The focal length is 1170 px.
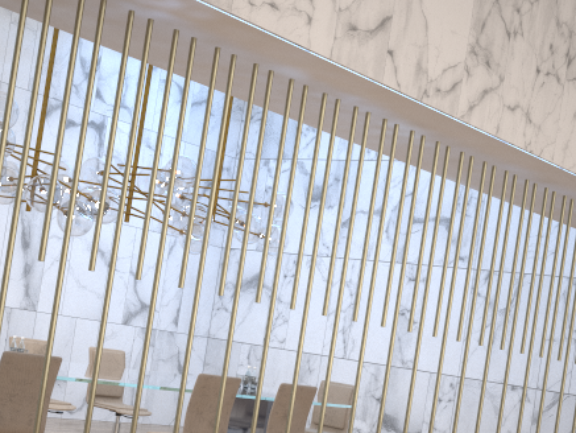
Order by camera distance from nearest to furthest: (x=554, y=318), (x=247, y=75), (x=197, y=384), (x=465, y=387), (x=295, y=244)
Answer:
(x=247, y=75)
(x=554, y=318)
(x=197, y=384)
(x=465, y=387)
(x=295, y=244)

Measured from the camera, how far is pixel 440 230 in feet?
45.8

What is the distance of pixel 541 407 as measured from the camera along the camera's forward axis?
7.10 meters

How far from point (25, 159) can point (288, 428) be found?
1889 millimetres

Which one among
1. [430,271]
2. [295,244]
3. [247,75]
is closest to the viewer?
[247,75]

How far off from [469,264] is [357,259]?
27.2 feet

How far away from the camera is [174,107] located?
15.3 metres

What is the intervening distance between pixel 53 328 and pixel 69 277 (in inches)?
396

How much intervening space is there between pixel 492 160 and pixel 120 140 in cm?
866

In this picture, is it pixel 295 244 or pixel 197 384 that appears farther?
pixel 295 244

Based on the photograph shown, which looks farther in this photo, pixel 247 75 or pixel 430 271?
pixel 430 271

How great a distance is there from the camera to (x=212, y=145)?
15923mm

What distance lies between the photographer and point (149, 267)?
15.1m

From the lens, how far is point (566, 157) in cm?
656

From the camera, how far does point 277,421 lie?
9.67 meters

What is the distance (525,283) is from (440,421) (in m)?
1.87

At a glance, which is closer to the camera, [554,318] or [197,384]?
[554,318]

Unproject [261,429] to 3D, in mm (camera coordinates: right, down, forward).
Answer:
(-251, 2042, 11092)

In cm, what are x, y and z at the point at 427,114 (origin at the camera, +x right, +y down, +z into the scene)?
(67, -48, 570)

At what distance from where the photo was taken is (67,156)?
1402 cm

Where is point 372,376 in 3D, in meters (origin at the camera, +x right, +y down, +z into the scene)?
(1.03, 1.95, 14.17)

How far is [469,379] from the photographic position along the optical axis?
13.3 m

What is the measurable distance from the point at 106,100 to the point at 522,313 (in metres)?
5.62
